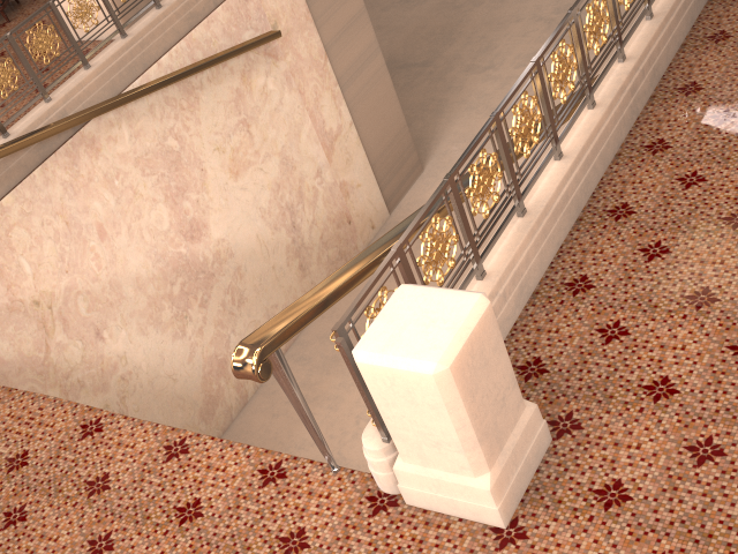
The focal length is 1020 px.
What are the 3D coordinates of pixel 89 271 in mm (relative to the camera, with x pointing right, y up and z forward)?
(-2106, 28, 7896)

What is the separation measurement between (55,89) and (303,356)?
316cm

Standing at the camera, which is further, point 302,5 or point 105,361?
point 302,5

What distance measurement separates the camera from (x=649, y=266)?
4511 mm

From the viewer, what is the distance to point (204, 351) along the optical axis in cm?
896

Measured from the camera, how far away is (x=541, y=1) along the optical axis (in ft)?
45.5

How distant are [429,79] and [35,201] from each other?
22.5ft

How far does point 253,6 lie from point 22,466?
17.5ft

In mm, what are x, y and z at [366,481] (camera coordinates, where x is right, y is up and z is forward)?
(-12, -829, 4073)

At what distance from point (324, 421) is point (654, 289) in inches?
195

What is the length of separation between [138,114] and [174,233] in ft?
3.27

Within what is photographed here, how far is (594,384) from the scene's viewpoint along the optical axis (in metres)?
4.06

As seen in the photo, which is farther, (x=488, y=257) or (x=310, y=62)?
(x=310, y=62)

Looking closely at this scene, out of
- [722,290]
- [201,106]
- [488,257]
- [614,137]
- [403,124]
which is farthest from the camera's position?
[403,124]

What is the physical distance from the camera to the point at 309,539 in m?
3.94

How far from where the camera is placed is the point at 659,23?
5635 millimetres

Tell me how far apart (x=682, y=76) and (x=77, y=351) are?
190 inches

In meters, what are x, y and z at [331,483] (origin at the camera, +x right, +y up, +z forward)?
(-0.15, -0.84, 4.13)

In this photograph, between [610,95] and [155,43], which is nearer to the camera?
[610,95]

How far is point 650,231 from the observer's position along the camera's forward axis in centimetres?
469

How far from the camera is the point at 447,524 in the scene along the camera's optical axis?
148 inches

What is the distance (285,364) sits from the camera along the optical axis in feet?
12.5

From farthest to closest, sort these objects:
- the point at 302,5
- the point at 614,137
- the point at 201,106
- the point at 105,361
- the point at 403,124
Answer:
the point at 403,124, the point at 302,5, the point at 201,106, the point at 105,361, the point at 614,137
